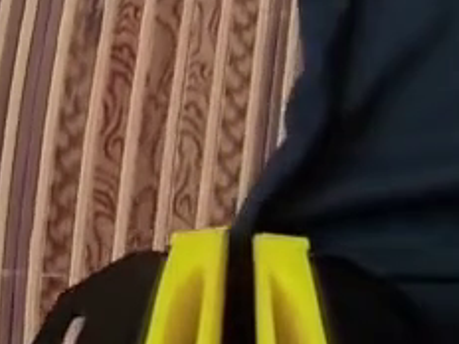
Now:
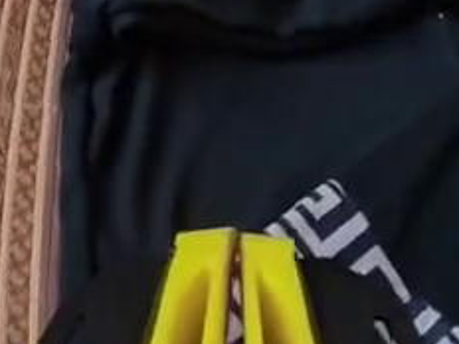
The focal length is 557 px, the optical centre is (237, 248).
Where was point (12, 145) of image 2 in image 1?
out of view
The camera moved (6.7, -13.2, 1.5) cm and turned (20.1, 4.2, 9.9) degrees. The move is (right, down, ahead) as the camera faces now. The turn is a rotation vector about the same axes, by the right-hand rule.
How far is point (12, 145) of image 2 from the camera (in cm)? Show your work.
In image 1: out of view, so can't triangulate
Estimated depth ≈ 25.4 cm
